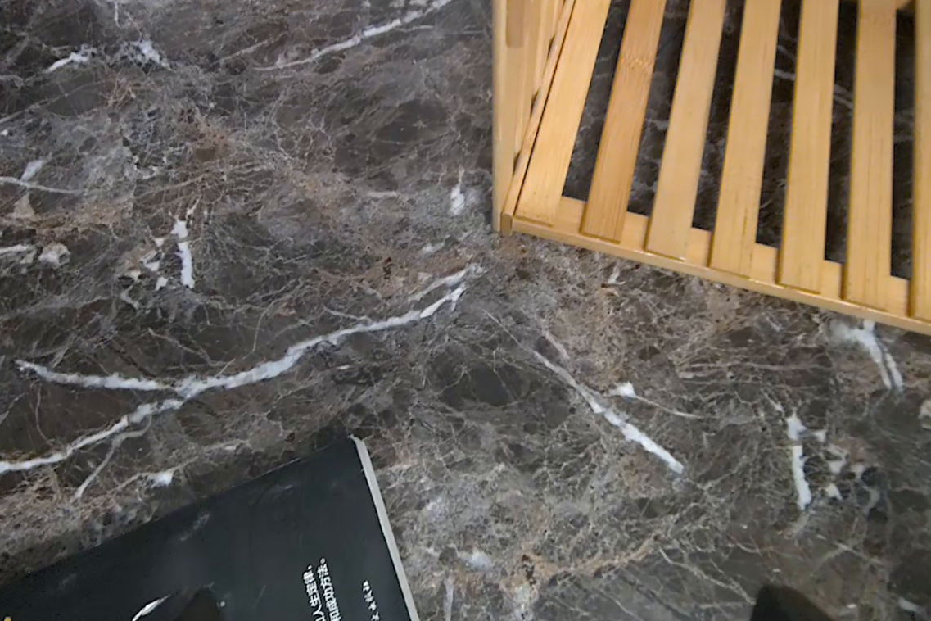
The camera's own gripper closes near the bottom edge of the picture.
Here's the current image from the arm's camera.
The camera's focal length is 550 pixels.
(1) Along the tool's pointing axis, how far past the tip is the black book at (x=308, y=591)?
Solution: Around 88 mm
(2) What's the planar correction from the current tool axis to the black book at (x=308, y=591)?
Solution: 71 mm left; 113 mm down
